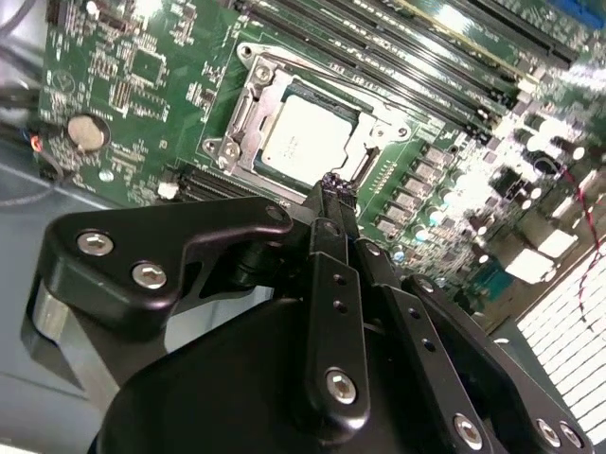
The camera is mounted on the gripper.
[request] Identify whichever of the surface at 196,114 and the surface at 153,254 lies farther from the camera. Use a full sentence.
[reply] Measured from the camera, the farther of the surface at 196,114 and the surface at 153,254 is the surface at 196,114.
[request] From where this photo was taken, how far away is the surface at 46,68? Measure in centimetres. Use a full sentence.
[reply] The camera sees the surface at 46,68 at a depth of 20 centimetres.
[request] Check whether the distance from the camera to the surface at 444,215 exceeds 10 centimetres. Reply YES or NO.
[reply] YES
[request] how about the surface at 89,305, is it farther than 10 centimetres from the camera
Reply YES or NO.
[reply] NO
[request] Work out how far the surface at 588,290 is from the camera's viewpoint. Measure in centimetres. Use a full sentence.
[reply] Along the camera's viewing axis, the surface at 588,290 is 19 centimetres out.
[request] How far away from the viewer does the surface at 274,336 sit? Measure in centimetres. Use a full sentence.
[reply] The distance between the lens and the surface at 274,336 is 8 centimetres.
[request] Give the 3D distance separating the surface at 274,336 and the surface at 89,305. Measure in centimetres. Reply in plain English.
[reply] Straight-line distance, the surface at 274,336 to the surface at 89,305: 4 centimetres.
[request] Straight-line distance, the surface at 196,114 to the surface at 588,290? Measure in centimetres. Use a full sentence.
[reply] distance from the surface at 196,114 to the surface at 588,290 is roughly 23 centimetres
